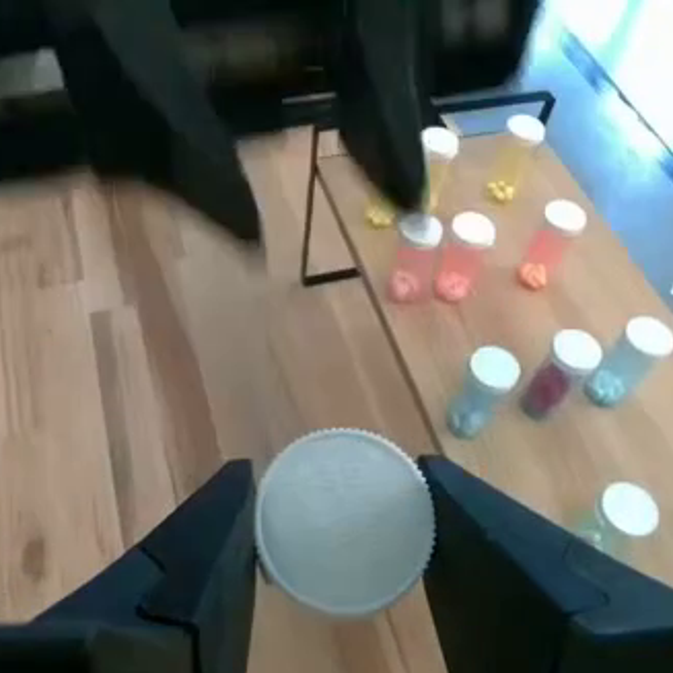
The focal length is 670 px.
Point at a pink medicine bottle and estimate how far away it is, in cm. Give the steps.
Pixel: (564, 215)
Edges: (530, 287), (572, 202)
Apparent size = √((572 - 530)² + (287 - 202)²) = 95 px
Actual size ≈ 6.3 cm
Depth = focal length × actual size / apparent size = 670 × 6.3 / 95 = 44.4 cm
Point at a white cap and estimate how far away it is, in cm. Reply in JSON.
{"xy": [628, 507], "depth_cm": 31.1}
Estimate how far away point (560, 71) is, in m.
2.35
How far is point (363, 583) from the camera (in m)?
0.09
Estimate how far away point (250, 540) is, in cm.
8.9
